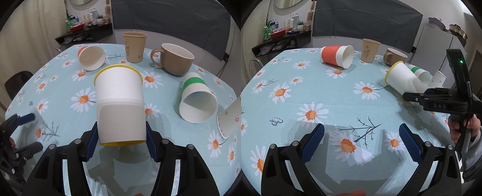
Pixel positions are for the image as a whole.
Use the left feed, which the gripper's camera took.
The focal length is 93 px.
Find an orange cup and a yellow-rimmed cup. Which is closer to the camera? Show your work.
Orange cup: at (92, 58), depth ≈ 23.2 cm
Yellow-rimmed cup: at (120, 104), depth ≈ 9.2 cm
Comparison: 9.2 < 23.2
Closer: yellow-rimmed cup
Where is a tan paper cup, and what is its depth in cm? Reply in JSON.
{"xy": [134, 47], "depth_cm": 21.7}
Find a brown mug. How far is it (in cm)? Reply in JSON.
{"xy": [174, 60], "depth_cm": 17.7}
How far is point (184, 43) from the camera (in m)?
0.541
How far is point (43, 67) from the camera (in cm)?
32.3
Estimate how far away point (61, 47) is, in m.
0.870
